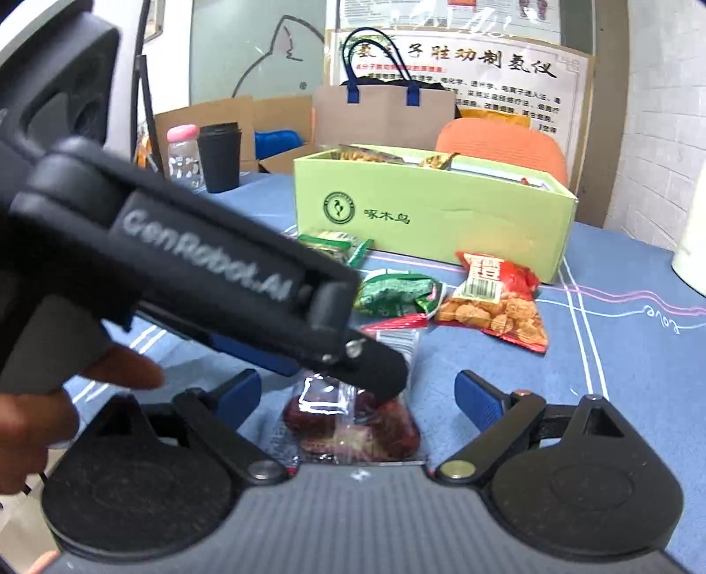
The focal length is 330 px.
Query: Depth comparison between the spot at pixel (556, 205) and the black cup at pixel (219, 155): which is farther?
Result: The black cup at pixel (219, 155)
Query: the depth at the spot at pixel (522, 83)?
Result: 33.0in
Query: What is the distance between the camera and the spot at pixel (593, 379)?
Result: 7.2in
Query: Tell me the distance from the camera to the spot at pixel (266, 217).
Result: 16.5in
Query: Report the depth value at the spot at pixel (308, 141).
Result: 36.9in
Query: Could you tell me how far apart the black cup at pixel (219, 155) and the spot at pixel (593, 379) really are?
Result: 23.9in
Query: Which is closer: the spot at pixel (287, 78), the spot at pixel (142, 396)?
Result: The spot at pixel (142, 396)
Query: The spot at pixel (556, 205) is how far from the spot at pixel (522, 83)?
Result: 36.7in
